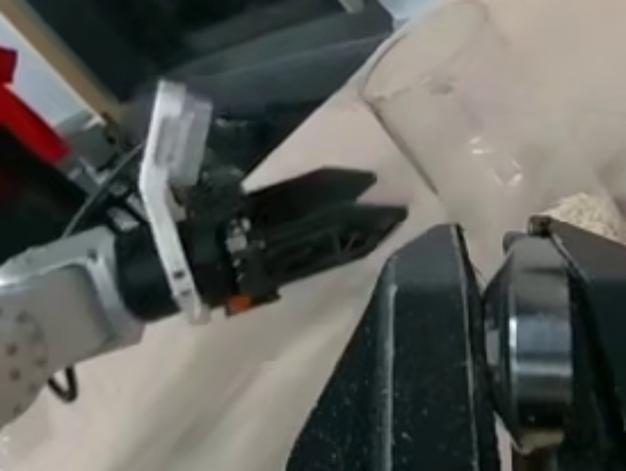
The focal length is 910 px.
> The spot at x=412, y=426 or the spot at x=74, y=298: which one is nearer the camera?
the spot at x=412, y=426
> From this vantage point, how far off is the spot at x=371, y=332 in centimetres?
7.6 cm
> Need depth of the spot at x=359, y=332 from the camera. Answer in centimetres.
7.7 cm
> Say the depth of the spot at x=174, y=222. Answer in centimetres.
44.3 cm
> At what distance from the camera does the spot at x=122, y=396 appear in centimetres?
61.1 cm
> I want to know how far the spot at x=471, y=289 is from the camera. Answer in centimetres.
7.8 cm
